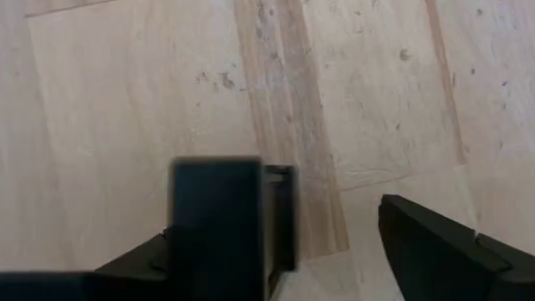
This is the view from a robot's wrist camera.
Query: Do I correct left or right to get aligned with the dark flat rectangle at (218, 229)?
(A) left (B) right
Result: A
